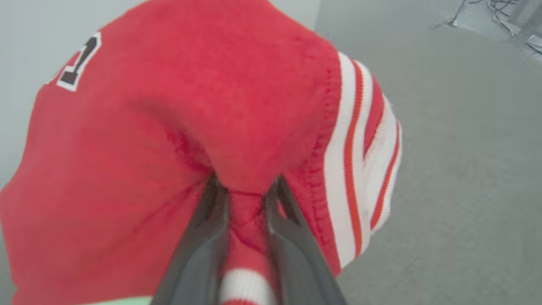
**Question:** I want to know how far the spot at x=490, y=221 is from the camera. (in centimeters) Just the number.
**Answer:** 28.6

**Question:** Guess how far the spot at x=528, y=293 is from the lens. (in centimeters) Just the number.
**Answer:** 24.9

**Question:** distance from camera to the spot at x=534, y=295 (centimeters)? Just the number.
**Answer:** 24.9

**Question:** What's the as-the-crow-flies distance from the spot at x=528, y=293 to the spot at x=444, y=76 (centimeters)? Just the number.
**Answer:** 28.9

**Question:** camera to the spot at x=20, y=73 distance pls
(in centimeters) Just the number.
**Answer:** 27.1

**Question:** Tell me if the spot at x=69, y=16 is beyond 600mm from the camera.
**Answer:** Nope.

